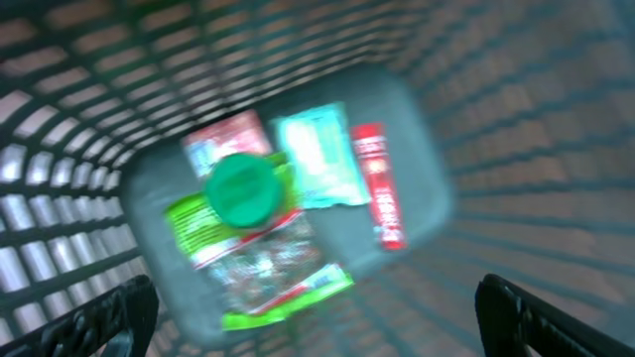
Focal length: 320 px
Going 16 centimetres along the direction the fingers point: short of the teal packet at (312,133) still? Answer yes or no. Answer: Yes.
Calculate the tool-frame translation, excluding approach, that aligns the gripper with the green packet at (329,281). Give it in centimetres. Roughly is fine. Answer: right 1 / down 19
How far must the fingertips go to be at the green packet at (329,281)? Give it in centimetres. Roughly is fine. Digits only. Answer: 28
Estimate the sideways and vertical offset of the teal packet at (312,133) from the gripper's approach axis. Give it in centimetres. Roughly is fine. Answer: left 1 / down 4
